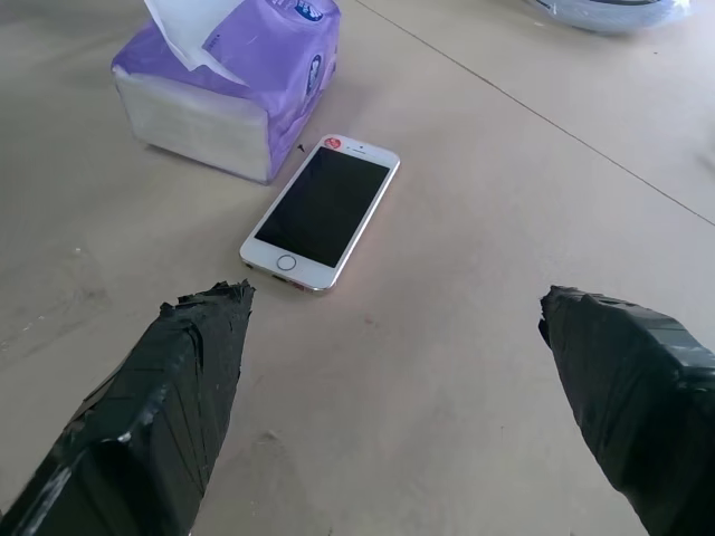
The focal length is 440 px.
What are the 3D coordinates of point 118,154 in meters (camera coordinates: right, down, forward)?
(-0.151, -0.073, 0.282)

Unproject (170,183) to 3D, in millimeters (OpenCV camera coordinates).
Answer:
(-112, -52, 270)

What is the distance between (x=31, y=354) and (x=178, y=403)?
18.6 centimetres

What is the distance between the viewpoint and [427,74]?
1.156 ft

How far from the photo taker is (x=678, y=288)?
232mm

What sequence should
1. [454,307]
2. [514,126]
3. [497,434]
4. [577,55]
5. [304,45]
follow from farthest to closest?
1. [577,55]
2. [514,126]
3. [304,45]
4. [454,307]
5. [497,434]

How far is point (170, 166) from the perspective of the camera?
27.9 cm

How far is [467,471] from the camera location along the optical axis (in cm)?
17.9

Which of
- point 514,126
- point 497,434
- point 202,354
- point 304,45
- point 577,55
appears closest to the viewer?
point 202,354

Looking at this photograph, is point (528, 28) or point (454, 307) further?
point (528, 28)

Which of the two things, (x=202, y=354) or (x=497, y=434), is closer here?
(x=202, y=354)

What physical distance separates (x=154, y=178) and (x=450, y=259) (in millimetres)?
186

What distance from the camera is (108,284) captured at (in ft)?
0.741

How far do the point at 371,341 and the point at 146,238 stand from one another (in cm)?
13.8

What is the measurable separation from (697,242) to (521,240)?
105mm

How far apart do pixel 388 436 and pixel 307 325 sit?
64 millimetres

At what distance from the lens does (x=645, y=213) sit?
0.266 m

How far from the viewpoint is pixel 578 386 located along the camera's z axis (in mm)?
86

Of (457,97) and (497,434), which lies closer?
(497,434)

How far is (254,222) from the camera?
25.6 centimetres

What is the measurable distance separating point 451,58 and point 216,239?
10.06 inches

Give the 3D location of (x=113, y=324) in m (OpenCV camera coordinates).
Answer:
(-0.117, 0.028, 0.213)

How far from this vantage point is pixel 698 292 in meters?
0.233
